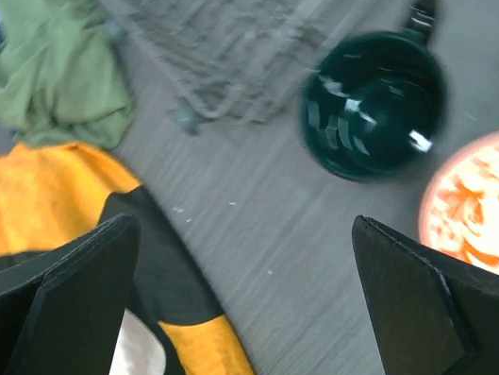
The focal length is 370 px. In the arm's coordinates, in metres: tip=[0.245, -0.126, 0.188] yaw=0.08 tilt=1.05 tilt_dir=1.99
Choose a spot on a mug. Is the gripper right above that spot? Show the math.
Mug: pixel (373, 101)
Spot straight below the gripper: (353, 216)
Error right in the image ≈ 0.024 m
Error up in the image ≈ 0.083 m
Image right, in the arm's axes = (cos(yaw), sin(yaw)) = (cos(0.08), sin(0.08)) = (0.997, 0.080)
Image up, in the arm's axes = (-sin(yaw), cos(yaw)) = (-0.080, 0.997)
Move = error right · image right + error up · image up = 0.024 · (0.997, 0.080) + 0.083 · (-0.080, 0.997) = (0.017, 0.085) m
Goal = tip + move = (0.245, -0.126) + (0.017, 0.085) = (0.262, -0.041) m
Distance to move = √(0.017² + 0.085²) = 0.087 m
Lined up (within 0.02 m)? 0.087 ≥ 0.02, so no
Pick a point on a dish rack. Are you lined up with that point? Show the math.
Dish rack: pixel (237, 25)
Spot straight below the gripper: (353, 216)
Error right in the image ≈ -0.106 m
Error up in the image ≈ 0.184 m
Image right, in the arm's axes = (cos(yaw), sin(yaw)) = (cos(0.08), sin(0.08)) = (0.997, 0.080)
Image up, in the arm's axes = (-sin(yaw), cos(yaw)) = (-0.080, 0.997)
Move = error right · image right + error up · image up = -0.106 · (0.997, 0.080) + 0.184 · (-0.080, 0.997) = (-0.120, 0.175) m
Goal = tip + move = (0.245, -0.126) + (-0.120, 0.175) = (0.125, 0.049) m
Distance to move = √((-0.120)² + 0.175²) = 0.212 m
Lined up (within 0.02 m)? 0.212 ≥ 0.02, so no
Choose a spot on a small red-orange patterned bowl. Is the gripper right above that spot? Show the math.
Small red-orange patterned bowl: pixel (489, 200)
Spot straight below the gripper: (353, 216)
Error right in the image ≈ 0.094 m
Error up in the image ≈ 0.011 m
Image right, in the arm's axes = (cos(yaw), sin(yaw)) = (cos(0.08), sin(0.08)) = (0.997, 0.080)
Image up, in the arm's axes = (-sin(yaw), cos(yaw)) = (-0.080, 0.997)
Move = error right · image right + error up · image up = 0.094 · (0.997, 0.080) + 0.011 · (-0.080, 0.997) = (0.093, 0.018) m
Goal = tip + move = (0.245, -0.126) + (0.093, 0.018) = (0.338, -0.108) m
Distance to move = √(0.093² + 0.018²) = 0.095 m
Lined up (within 0.02 m)? 0.095 ≥ 0.02, so no
